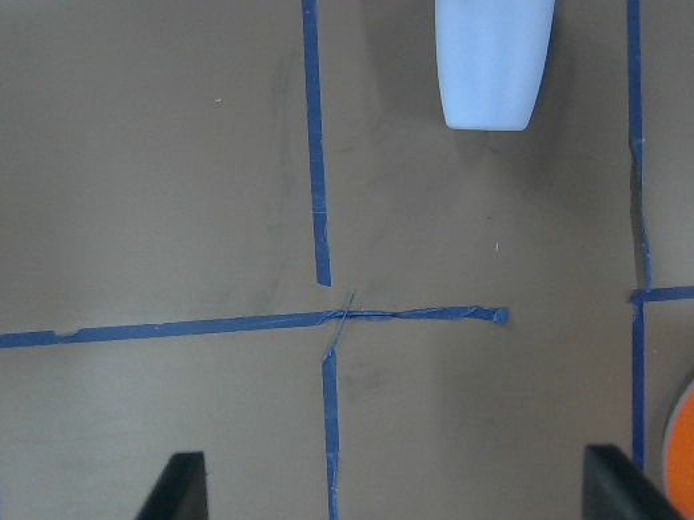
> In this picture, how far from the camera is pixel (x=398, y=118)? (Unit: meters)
It's 0.434 meters away.
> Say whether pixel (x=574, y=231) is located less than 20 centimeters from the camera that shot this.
no
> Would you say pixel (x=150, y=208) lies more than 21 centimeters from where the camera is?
yes
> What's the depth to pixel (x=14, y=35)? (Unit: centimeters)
40.2 centimeters from the camera.
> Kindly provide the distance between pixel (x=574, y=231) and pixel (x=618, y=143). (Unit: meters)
0.072 meters or so.
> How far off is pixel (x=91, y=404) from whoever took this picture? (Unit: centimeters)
Its depth is about 43.8 centimeters.
